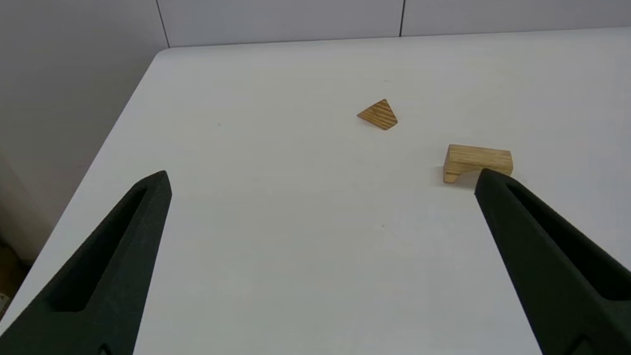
**Could you figure out which of the small striped triangular block @ (379, 115) and the spot at pixel (488, 179) is farther away?**
the small striped triangular block @ (379, 115)

**How distant is the spot at pixel (227, 70) from the small striped triangular block @ (379, 115)?**
approx. 26.3 centimetres

**Guess how far the spot at pixel (63, 259) is from the lens.**
approx. 35.6 centimetres

**What is the depth value of the spot at pixel (61, 126)?**
approx. 81.7 centimetres

